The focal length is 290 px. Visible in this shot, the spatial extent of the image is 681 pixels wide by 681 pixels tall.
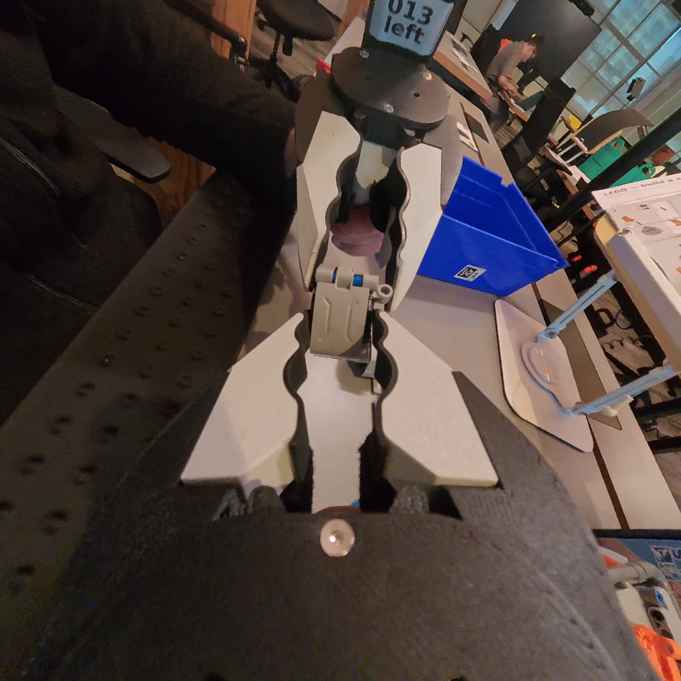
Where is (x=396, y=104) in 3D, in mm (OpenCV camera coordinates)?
(32, -135, 163)

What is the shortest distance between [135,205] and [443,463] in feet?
1.172

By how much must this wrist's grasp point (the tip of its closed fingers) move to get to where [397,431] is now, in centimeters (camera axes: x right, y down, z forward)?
(1.4, 3.8, -7.9)

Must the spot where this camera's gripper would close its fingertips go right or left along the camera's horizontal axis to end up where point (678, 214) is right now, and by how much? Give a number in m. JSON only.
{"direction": "right", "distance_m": 0.428}

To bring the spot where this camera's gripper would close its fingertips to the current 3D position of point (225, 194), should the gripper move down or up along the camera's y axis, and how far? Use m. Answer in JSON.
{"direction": "up", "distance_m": 0.142}

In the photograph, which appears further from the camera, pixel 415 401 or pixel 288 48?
pixel 288 48

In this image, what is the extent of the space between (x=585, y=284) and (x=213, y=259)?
2.722 metres

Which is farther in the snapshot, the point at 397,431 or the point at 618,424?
the point at 618,424

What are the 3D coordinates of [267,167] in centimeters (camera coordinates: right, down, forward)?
(-8.0, -18.9, 31.3)

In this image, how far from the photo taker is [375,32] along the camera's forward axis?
16.6 centimetres

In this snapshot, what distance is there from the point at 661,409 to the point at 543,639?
2.234m

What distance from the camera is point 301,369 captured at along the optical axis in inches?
4.18

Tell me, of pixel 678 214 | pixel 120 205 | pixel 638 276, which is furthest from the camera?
pixel 678 214

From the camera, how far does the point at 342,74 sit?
161 mm

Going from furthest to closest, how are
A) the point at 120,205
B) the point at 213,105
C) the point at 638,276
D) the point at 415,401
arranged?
the point at 638,276, the point at 213,105, the point at 120,205, the point at 415,401

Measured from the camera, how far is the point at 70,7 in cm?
21.2

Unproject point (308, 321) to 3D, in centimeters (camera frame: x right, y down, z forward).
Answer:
(-1.5, -0.9, 13.3)

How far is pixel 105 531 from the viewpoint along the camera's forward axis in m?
0.053

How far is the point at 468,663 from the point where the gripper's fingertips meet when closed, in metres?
0.129

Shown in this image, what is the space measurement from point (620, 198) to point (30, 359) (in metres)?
0.685

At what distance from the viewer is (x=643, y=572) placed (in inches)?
6.67

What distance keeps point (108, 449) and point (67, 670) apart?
16.2 centimetres

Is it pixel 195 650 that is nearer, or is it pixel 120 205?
pixel 195 650

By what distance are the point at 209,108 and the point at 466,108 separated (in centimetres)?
153.0

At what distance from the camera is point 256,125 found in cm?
29.2

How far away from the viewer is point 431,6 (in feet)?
0.481

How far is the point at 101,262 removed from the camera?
235 mm
